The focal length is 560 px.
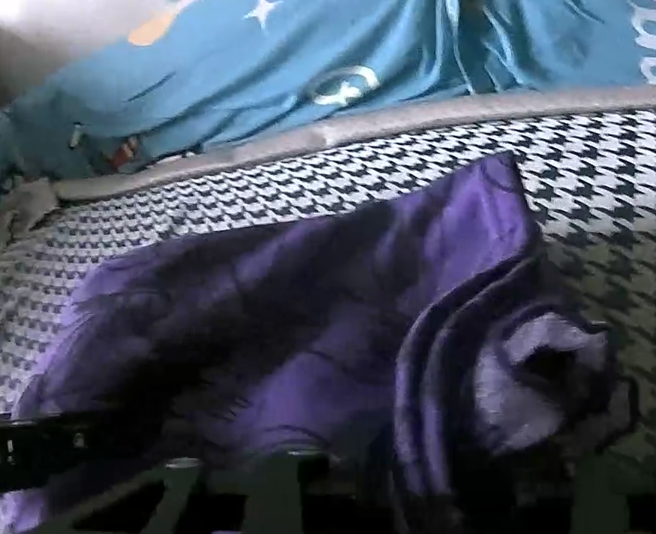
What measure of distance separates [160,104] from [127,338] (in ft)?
1.55

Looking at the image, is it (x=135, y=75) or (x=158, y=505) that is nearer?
(x=158, y=505)

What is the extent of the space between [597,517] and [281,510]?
0.04 m

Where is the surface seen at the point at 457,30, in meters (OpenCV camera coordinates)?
(0.098, -0.191, 0.416)

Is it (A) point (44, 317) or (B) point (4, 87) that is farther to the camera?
(B) point (4, 87)

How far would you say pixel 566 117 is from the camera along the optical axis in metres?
0.38

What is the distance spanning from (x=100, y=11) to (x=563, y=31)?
632 mm

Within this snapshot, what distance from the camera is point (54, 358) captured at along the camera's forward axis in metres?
0.21

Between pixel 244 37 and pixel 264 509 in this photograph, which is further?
pixel 244 37

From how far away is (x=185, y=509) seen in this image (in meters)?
0.08

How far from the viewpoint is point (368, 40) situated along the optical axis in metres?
0.47

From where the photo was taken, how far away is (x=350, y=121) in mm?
491

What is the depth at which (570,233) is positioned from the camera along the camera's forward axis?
0.27 metres

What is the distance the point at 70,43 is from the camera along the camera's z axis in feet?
2.49

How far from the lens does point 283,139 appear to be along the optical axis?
0.53m

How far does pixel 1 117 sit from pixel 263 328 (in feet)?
2.55

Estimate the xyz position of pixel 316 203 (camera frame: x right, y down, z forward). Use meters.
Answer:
(-0.009, -0.046, 0.408)
